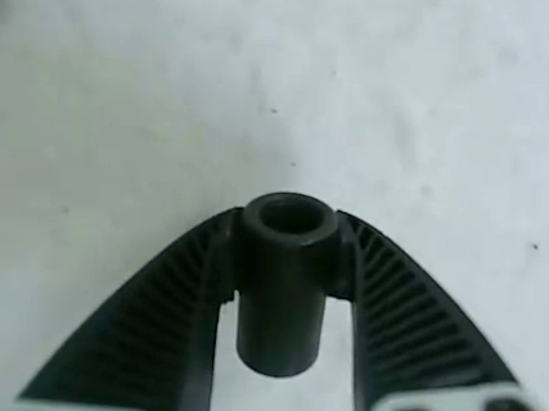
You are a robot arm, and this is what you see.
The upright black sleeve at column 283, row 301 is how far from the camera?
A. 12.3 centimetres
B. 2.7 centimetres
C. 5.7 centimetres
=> A
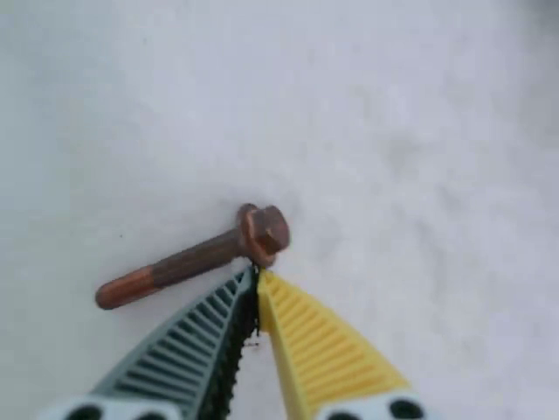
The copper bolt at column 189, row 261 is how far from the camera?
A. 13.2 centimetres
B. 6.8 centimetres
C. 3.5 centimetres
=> A
